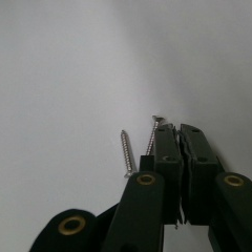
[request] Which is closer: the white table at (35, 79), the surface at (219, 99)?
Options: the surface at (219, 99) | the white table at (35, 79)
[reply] the surface at (219, 99)
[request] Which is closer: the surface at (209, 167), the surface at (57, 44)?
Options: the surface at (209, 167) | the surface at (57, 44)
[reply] the surface at (209, 167)
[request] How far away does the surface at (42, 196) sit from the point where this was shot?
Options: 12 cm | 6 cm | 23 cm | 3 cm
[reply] 12 cm
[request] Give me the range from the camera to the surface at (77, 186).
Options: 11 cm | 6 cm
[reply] 11 cm
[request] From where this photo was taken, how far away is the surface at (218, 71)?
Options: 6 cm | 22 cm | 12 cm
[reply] 12 cm
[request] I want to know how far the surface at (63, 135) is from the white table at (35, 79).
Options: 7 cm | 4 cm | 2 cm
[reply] 4 cm
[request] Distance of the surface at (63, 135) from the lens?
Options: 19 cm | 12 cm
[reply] 12 cm
